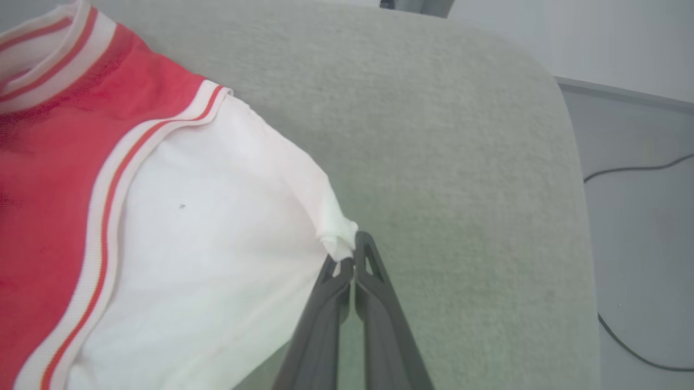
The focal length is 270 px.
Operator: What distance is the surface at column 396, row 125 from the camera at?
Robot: 204 mm.
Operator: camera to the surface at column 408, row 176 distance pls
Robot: 199 mm.
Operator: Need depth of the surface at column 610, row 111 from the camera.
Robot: 684 mm.
